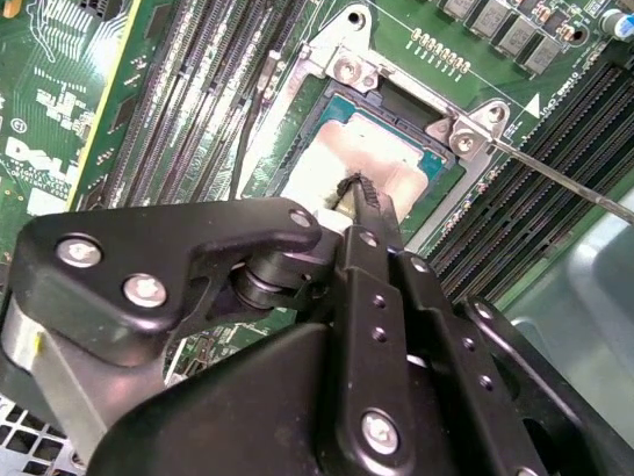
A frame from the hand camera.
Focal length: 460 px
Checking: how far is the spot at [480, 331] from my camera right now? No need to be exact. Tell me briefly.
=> From the lens, the spot at [480, 331] is about 11 cm away.
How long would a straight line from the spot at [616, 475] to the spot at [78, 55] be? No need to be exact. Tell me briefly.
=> distance from the spot at [616, 475] to the spot at [78, 55] is roughly 18 cm
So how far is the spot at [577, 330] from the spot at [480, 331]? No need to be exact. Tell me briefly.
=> As the crow flies, the spot at [577, 330] to the spot at [480, 331] is 8 cm.
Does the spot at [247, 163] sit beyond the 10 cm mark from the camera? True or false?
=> True
